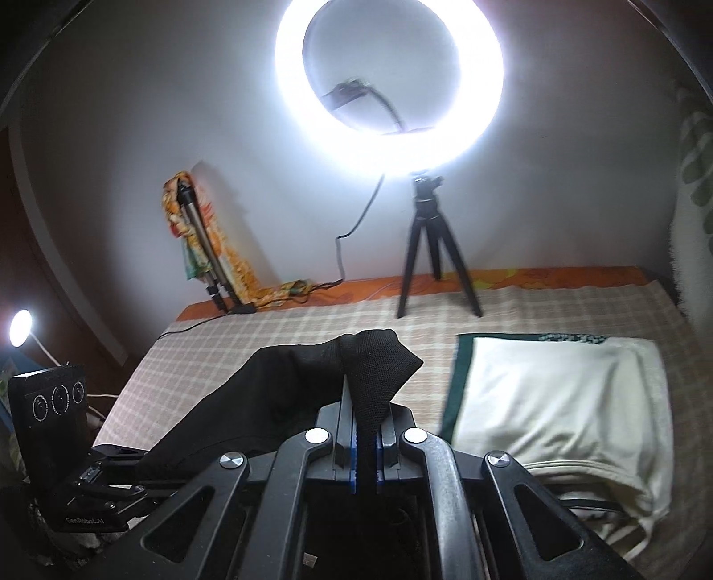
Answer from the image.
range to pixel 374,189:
415 mm
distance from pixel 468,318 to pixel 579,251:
287 mm
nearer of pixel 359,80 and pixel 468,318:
pixel 359,80
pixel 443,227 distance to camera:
335 mm
